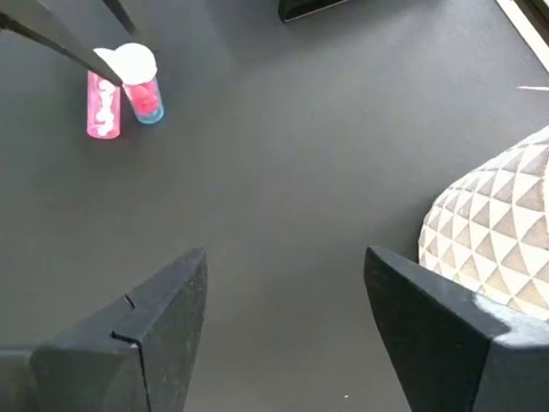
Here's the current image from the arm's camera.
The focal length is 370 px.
- Would tapping the plant pot at column 494, row 246 from the right move it closer to the middle of the image?
- Yes
- Gripper's leading side when heading for the white cap at column 130, row 61, camera view: right or left?
- Left
